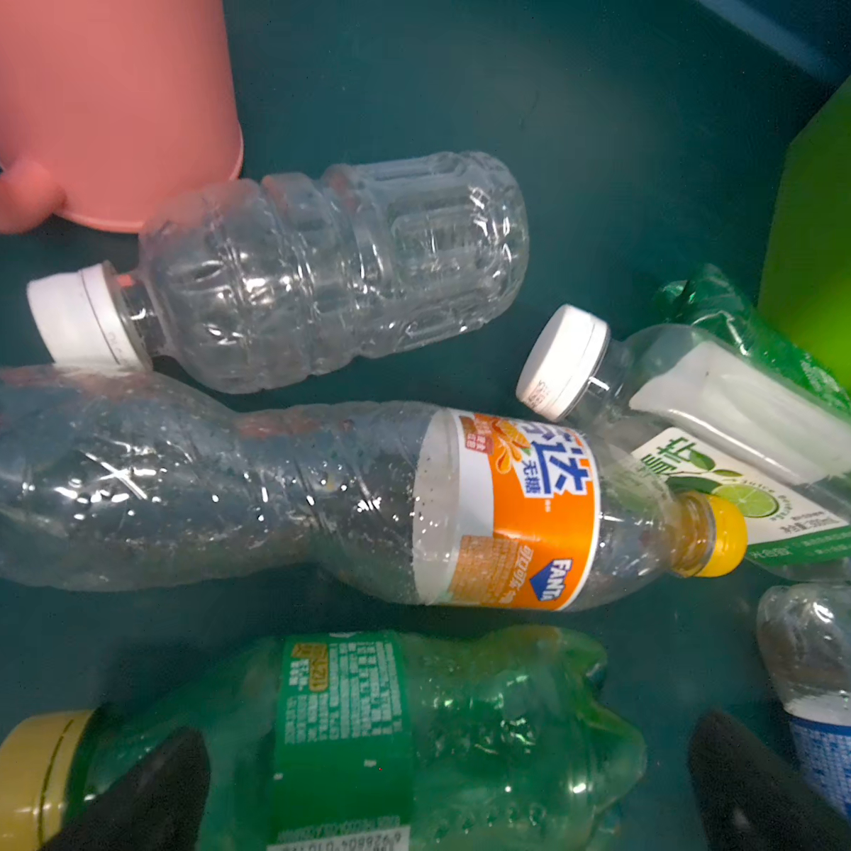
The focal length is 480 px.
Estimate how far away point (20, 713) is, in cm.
14.1
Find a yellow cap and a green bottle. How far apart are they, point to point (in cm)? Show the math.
Yellow cap: pixel (22, 805), depth ≈ 10.4 cm
Green bottle: pixel (381, 740), depth ≈ 11.1 cm
Difference across the image ≈ 7.9 cm
Depth difference = 11.1 - 10.4 = 0.7 cm
Distance = sqrt(difference across the image^2 + depth difference^2) = sqrt(7.9^2 + 0.7^2) = 7.9 cm
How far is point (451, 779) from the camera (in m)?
0.113
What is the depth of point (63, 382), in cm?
12.2
